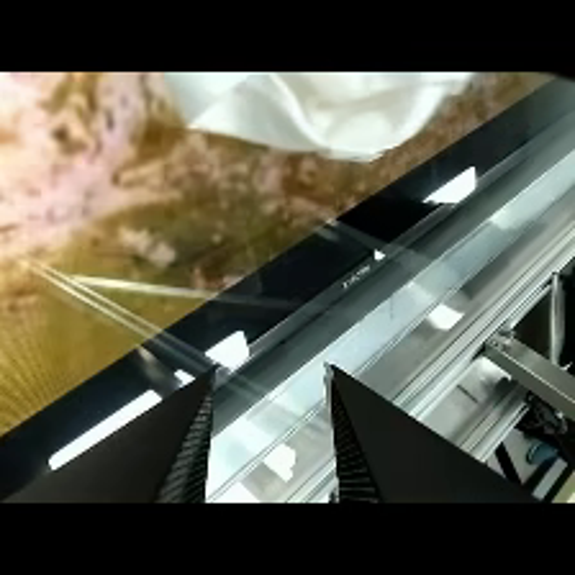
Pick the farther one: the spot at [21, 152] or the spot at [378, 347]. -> spot at [378, 347]
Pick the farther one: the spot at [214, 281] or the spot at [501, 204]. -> spot at [501, 204]
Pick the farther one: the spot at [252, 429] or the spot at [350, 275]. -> spot at [350, 275]
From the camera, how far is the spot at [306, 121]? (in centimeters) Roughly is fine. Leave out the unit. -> 37
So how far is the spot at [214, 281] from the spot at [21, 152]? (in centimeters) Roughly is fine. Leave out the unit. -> 13
